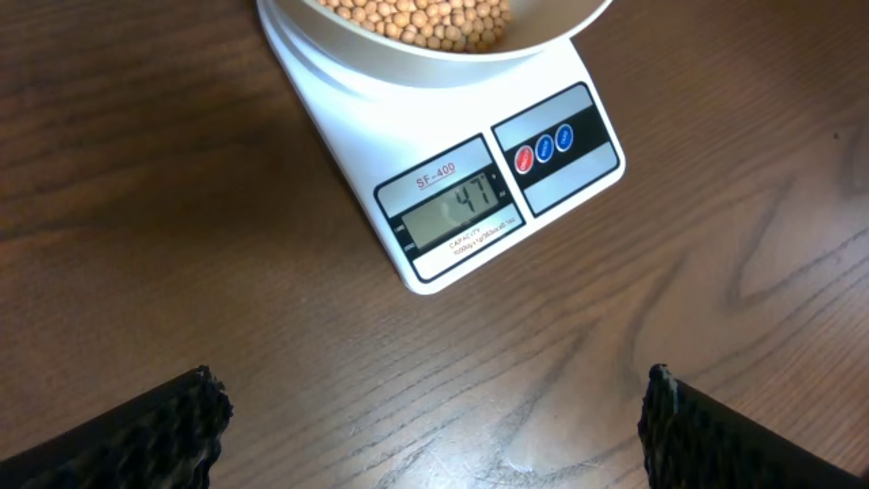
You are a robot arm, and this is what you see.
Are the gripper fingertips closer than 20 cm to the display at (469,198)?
yes
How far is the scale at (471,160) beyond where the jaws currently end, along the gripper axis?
157 mm
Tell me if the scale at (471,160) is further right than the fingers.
yes
